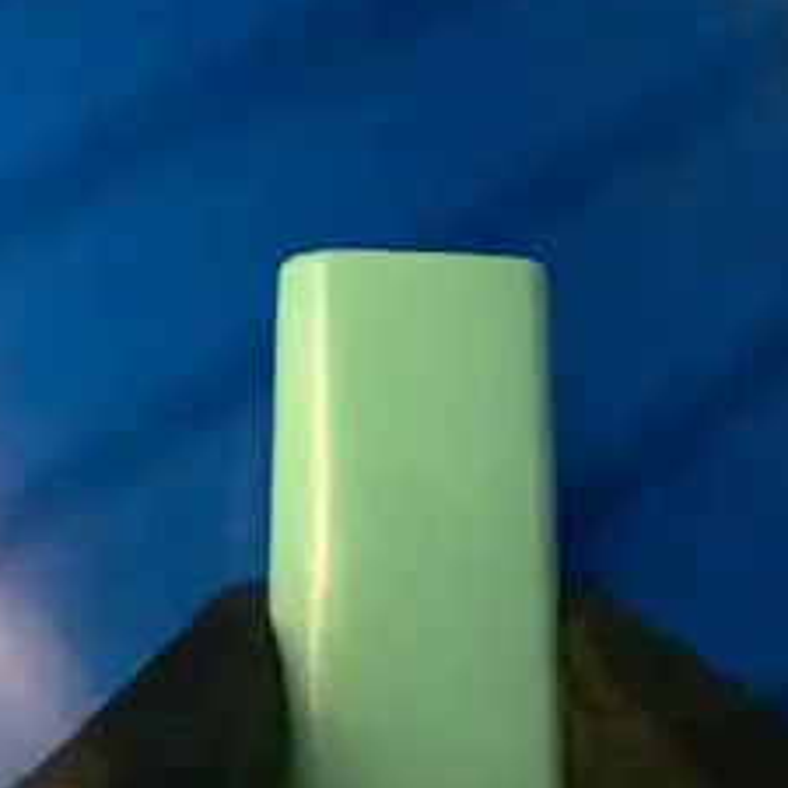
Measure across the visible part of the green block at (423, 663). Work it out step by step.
Physical span: about 2.1 cm
Edge pixels: (285, 663), (551, 663)
Apparent span = 551 - 285 = 266 px
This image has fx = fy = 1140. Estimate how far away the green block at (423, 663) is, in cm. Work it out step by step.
Distance = focal length * physical span / apparent span = 1140 * 2.1 / 266 = 9.0 cm
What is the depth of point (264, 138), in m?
0.141
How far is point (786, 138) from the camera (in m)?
0.148
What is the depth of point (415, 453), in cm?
9.5
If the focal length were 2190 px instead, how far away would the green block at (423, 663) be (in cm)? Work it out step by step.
Distance = focal length * physical span / apparent span = 2190 * 2.1 / 266 = 17.3 cm
